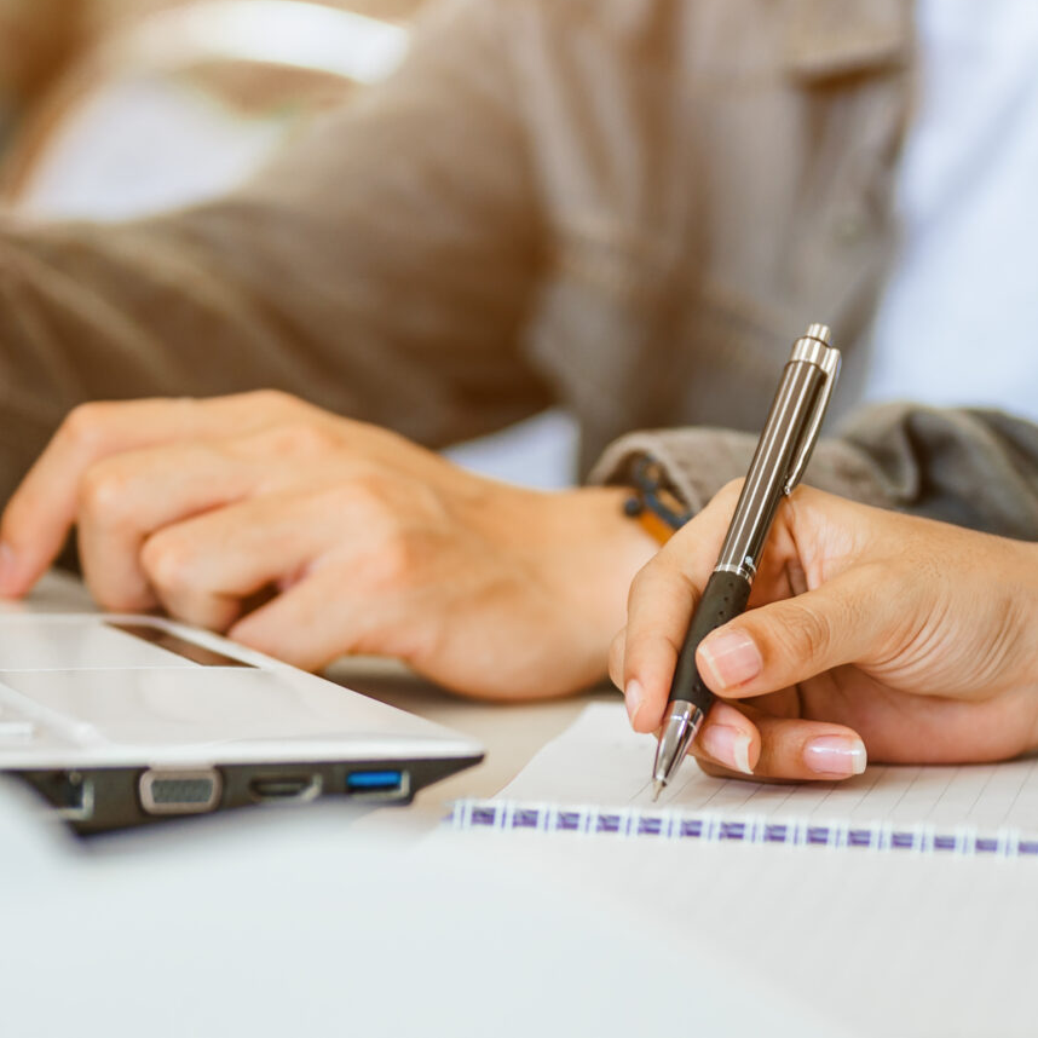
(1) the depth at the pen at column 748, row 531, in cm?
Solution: 67.0 cm
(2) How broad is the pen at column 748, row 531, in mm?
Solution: 9 mm
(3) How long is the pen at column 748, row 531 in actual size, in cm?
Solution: 11.4 cm
